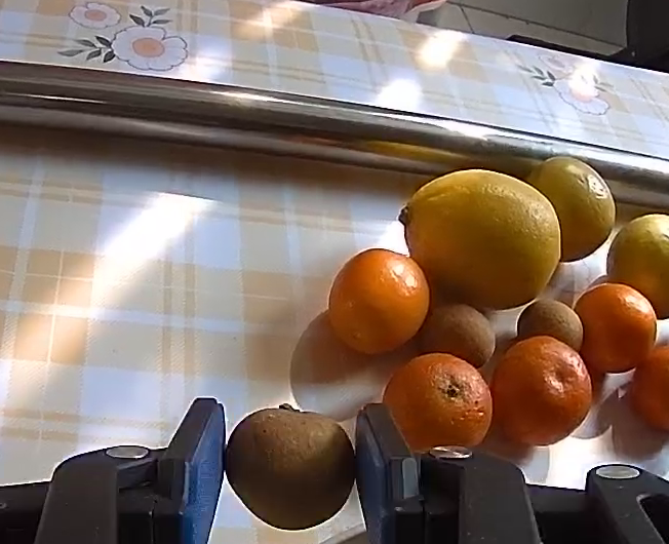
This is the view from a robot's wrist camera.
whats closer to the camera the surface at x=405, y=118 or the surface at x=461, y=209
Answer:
the surface at x=461, y=209
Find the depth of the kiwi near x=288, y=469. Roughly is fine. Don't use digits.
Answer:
fourteen centimetres
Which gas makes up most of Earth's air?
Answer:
Nitrogen
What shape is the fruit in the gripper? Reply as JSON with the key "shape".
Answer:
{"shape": "round"}
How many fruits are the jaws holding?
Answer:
Just one
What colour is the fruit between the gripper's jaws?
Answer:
The fruit between the jaws is brown.
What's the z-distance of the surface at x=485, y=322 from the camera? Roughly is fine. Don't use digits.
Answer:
twenty-nine centimetres
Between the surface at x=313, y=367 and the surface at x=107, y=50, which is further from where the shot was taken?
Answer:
the surface at x=107, y=50
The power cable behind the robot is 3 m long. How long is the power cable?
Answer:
The power cable is 3 m long.
